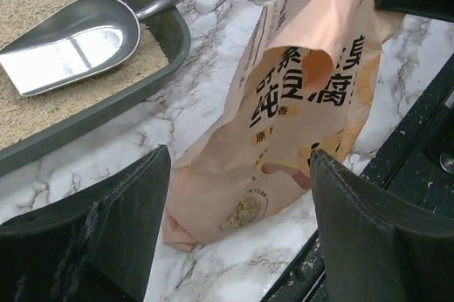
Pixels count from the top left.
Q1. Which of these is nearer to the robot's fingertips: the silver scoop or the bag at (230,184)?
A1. The bag

